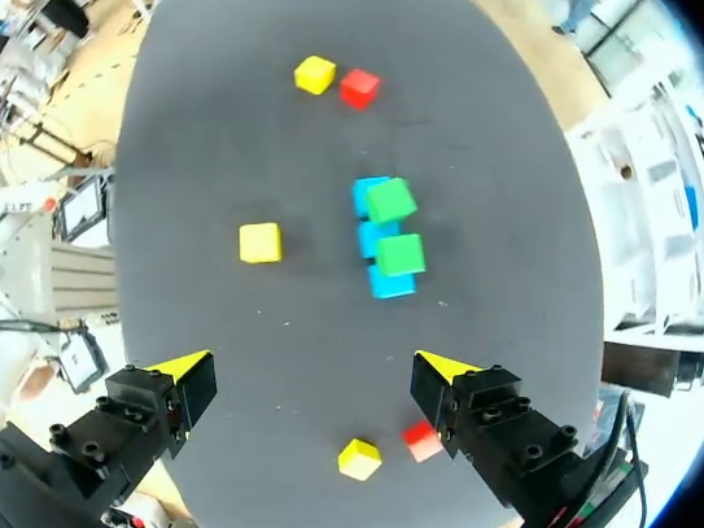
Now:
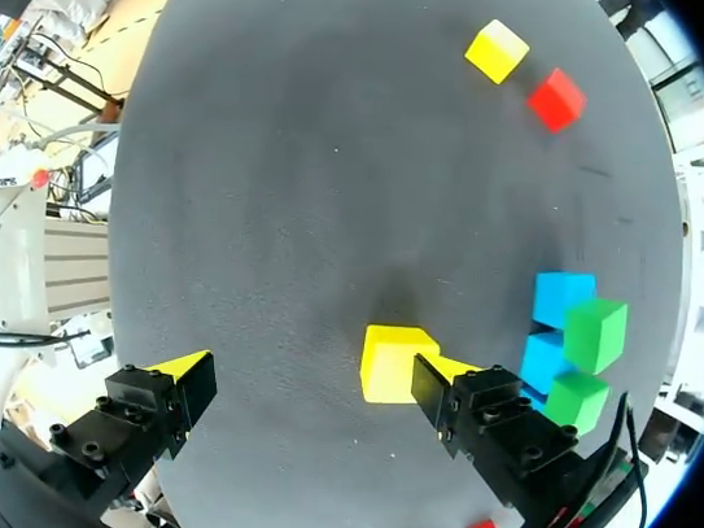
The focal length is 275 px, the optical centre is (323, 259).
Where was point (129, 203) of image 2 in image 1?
[129, 199]
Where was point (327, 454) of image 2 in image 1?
[244, 326]
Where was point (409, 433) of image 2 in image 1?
[292, 302]
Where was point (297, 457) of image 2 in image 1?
[227, 333]
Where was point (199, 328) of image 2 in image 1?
[168, 255]
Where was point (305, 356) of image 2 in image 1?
[222, 256]
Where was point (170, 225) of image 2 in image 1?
[153, 204]
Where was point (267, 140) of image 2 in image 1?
[198, 156]
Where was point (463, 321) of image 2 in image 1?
[305, 223]
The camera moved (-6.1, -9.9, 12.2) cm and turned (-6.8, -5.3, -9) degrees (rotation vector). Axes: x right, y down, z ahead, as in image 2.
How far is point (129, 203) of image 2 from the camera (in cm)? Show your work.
Same point in image 1: (129, 199)
Lens distortion: too large to triangulate
Depth ~ 14.5 cm
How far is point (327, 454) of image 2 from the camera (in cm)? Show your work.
Same point in image 1: (244, 326)
Lens distortion: too large to triangulate
Depth ~ 14.0 cm
